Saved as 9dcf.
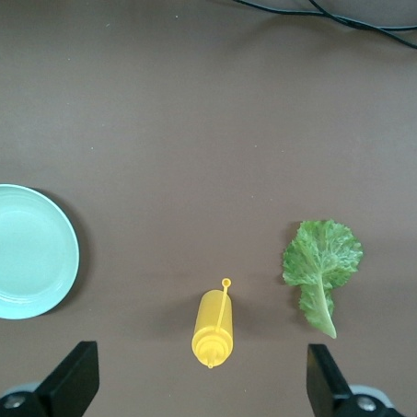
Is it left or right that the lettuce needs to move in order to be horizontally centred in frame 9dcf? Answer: left
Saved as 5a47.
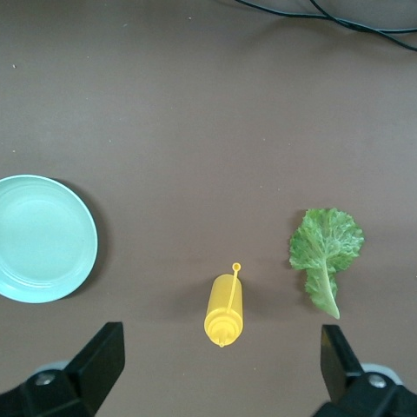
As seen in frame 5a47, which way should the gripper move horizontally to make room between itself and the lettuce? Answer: left
